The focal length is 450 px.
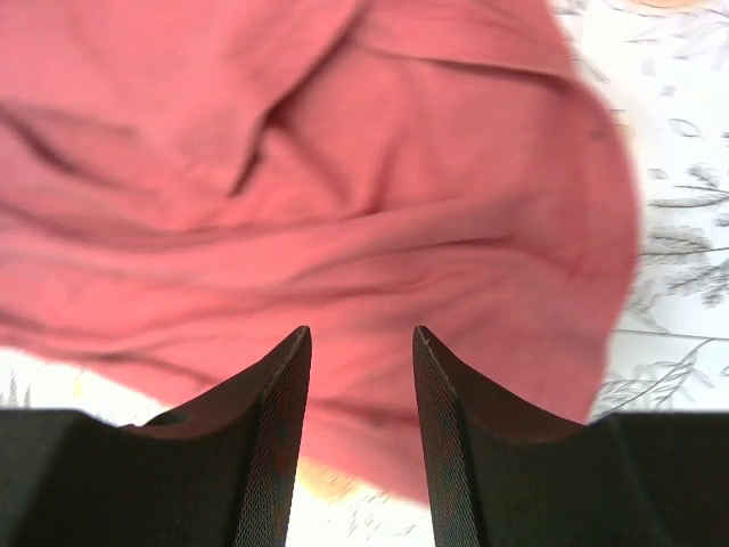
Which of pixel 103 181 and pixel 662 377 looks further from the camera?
pixel 103 181

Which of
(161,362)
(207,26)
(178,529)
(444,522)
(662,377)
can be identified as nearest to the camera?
(178,529)

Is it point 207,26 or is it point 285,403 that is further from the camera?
point 207,26

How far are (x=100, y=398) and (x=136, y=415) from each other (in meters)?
0.034

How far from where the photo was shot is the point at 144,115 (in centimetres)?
26.2

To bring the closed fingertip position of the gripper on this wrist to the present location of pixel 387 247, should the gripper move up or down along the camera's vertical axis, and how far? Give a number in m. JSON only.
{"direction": "up", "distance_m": 0.033}

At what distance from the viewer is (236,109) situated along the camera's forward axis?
9.29 inches

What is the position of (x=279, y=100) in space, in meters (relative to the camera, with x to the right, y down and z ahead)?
(-0.043, -0.090, 0.225)

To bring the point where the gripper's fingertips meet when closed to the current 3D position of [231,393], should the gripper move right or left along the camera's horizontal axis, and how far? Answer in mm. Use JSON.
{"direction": "left", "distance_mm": 25}

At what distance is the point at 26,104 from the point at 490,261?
1.073ft

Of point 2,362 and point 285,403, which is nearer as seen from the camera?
point 285,403

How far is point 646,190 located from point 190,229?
225 mm

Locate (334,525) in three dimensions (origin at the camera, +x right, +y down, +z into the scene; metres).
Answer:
(-0.016, 0.133, 0.239)

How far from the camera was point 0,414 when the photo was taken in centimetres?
3.4

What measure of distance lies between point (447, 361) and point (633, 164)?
119 millimetres

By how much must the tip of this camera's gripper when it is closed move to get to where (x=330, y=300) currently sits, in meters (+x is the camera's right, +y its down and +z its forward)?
(-0.016, -0.008, 0.076)

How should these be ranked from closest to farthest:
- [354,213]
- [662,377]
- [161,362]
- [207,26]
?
[662,377] → [354,213] → [207,26] → [161,362]

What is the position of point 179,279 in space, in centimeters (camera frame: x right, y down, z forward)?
(-11.0, 0.1, 26.4)

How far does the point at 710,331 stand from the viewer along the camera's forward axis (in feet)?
0.536

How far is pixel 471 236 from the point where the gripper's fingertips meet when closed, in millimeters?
76

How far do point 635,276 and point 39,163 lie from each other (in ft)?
1.193

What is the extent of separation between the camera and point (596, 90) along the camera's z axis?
6.69 inches

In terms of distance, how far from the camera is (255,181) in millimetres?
236

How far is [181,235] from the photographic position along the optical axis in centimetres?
26.0

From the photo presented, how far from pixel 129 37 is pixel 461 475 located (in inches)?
11.83

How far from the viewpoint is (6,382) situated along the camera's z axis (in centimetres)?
34.9

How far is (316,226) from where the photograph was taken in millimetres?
224
